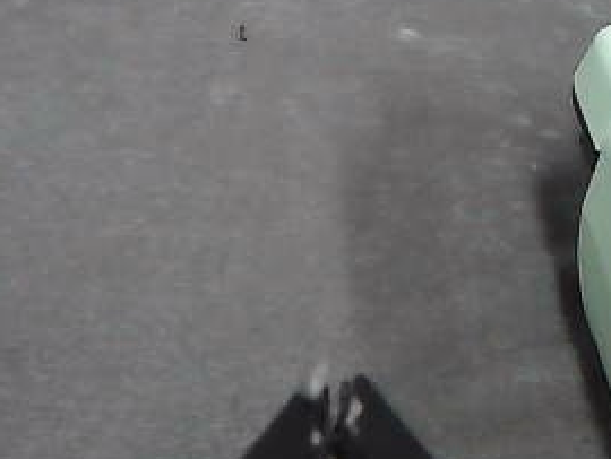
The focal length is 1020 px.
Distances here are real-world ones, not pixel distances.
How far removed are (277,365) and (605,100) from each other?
0.385 ft

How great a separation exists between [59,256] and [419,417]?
123 millimetres

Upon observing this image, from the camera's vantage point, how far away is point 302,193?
0.358m

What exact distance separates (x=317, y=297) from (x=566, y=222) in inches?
3.86

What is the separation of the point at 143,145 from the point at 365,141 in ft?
0.272

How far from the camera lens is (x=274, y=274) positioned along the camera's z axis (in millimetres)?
323

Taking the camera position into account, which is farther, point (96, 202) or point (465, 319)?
point (96, 202)

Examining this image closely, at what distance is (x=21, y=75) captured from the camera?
411 mm

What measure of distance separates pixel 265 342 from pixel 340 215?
0.067 m

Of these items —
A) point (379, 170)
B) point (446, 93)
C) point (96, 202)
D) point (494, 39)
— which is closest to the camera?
point (96, 202)

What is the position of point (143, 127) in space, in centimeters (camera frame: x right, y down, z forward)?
(-6.1, -3.8, 38.5)

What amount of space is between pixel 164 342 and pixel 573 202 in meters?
0.158

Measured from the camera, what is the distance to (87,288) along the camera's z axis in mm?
313

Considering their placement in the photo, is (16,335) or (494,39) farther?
(494,39)

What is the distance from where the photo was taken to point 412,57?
446 mm

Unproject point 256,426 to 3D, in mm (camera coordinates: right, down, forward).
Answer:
(-13, 52, 275)

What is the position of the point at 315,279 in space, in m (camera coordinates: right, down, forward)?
(0.003, 0.016, 0.322)

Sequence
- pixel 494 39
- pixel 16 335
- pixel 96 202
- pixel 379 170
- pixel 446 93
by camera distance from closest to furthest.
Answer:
pixel 16 335, pixel 96 202, pixel 379 170, pixel 446 93, pixel 494 39

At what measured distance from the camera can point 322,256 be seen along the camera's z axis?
0.332 m

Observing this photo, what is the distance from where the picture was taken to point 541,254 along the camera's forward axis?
34.0cm

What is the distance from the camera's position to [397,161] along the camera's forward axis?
14.89 inches

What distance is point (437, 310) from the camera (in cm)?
31.4

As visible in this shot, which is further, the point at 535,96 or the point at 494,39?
the point at 494,39
